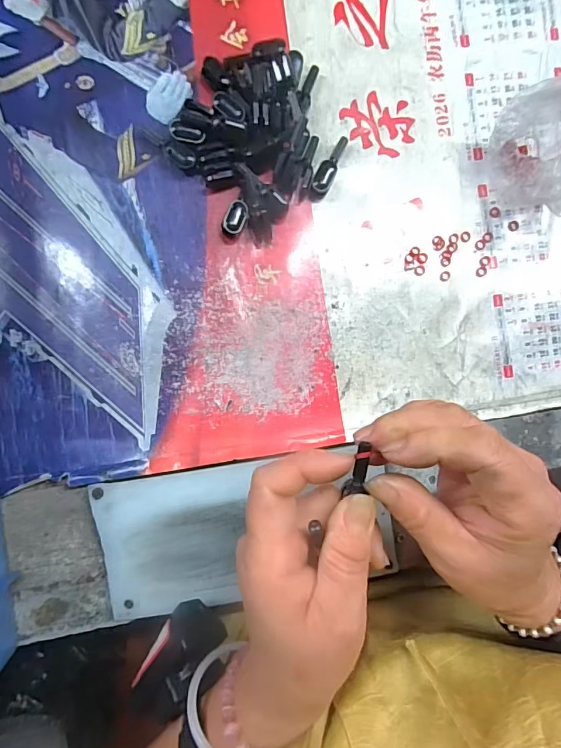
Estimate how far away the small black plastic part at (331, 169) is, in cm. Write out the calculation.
Edges: (342, 136), (313, 202)
Real span ≈ 5.1 cm
Apparent span = √((342 - 313)² + (202 - 136)²) = 72 px
Focal length ≈ 430 px
Distance from the camera = focal length × real span / apparent span = 430 × 5.1 / 72 = 30.5 cm
